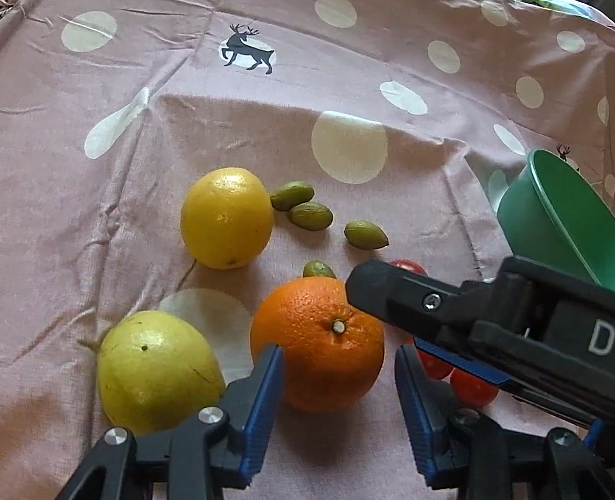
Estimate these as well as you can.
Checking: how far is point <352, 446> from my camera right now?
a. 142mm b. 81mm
a.
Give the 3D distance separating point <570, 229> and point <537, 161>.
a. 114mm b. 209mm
a.
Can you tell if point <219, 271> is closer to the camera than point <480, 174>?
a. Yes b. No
a.
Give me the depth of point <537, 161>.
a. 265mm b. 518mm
a.
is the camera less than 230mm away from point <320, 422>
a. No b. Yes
b.
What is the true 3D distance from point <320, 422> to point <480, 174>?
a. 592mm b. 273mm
b.
